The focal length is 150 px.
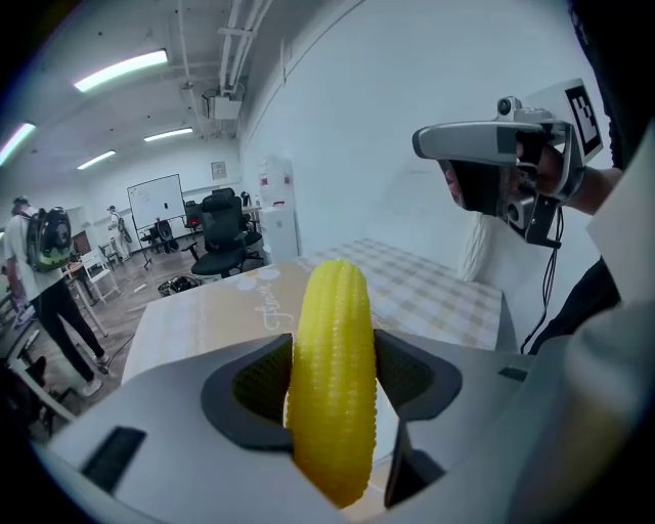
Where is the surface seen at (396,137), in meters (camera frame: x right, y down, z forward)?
(0.265, -0.470, 0.471)

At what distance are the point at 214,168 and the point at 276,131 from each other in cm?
402.3

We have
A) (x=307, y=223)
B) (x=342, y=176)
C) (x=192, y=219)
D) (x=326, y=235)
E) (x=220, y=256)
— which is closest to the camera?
(x=342, y=176)

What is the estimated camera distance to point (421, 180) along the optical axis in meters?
0.46

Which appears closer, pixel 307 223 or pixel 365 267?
pixel 365 267

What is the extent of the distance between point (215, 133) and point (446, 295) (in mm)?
6154

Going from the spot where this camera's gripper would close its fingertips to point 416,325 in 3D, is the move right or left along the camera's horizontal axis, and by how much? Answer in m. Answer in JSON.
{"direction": "right", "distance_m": 0.159}

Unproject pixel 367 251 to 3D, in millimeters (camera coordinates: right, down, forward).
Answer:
(156, -32, 584)

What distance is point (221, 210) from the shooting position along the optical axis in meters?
1.46

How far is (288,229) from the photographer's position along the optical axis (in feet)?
4.66

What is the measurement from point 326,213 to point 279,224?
57.4 centimetres

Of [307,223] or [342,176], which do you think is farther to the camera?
[307,223]

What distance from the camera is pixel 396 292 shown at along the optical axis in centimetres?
35.2

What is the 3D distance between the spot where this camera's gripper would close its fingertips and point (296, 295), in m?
0.26

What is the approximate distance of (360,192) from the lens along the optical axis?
0.71 metres

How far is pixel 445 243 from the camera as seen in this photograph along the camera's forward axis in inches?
17.29

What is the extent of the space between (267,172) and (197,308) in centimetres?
127.3

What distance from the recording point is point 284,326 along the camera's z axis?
27.3 centimetres

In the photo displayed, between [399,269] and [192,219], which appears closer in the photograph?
[399,269]

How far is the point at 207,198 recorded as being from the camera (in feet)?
4.34

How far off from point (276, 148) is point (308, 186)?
2.812ft

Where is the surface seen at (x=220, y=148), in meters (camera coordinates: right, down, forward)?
(-3.285, -3.405, 3.546)

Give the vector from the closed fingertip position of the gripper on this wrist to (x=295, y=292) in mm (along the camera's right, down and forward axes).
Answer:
(-87, 27, 257)

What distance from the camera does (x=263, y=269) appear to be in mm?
471

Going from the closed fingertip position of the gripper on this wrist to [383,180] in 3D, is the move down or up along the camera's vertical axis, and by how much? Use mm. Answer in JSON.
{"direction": "up", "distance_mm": 384}

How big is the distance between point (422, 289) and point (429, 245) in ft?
0.73

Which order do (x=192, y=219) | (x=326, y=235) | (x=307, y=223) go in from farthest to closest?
(x=192, y=219) → (x=307, y=223) → (x=326, y=235)
